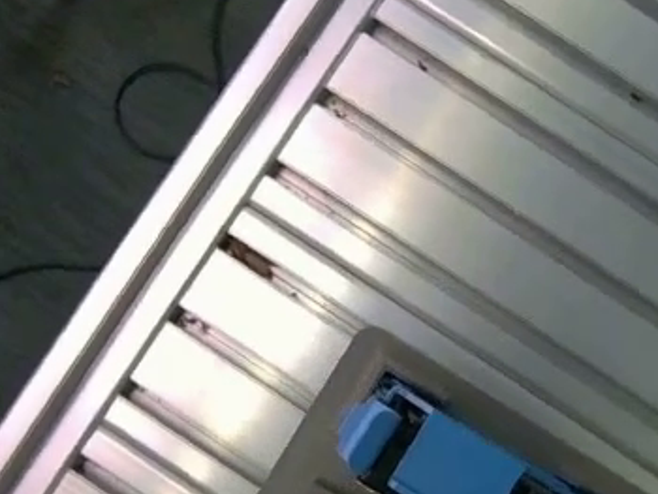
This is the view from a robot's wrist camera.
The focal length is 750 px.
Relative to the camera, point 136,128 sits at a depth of 1248 mm.
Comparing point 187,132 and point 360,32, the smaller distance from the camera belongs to point 360,32.
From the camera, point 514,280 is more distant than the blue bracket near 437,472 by 164 mm.
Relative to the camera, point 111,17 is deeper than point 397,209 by 930 mm.
